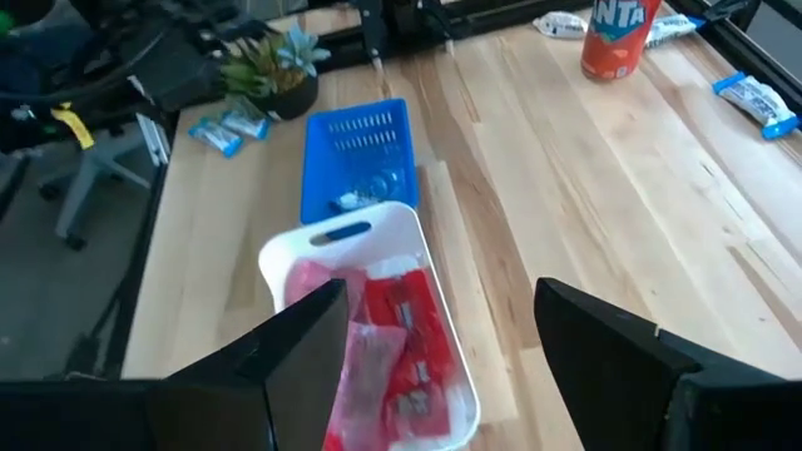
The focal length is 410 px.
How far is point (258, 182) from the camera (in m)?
0.503
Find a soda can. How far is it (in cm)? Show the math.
Location: (610, 43)
Edge pixels: (589, 29), (643, 43)
Size in pixels = sqrt((643 - 589)^2 + (43 - 29)^2) = 56 px
Real size: about 6.1 cm
Depth = focal length * real size / size in pixels = 410 * 6.1 / 56 = 44.7 cm
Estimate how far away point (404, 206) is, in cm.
34.5
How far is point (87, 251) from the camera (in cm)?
159.7
